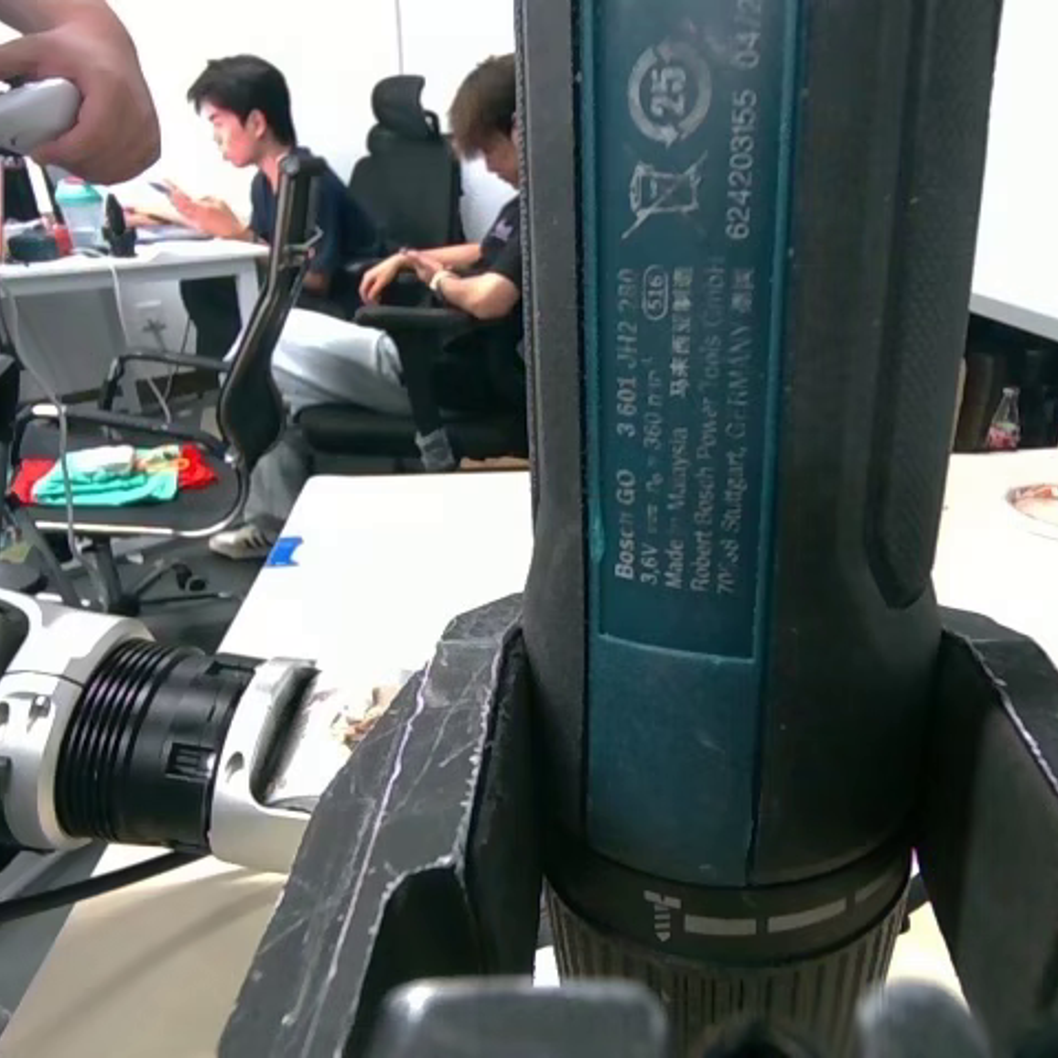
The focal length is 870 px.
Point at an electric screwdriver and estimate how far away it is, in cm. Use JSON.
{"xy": [750, 274], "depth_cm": 5.9}
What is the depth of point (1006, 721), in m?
0.067
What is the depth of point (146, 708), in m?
0.232
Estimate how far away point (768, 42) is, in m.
0.056
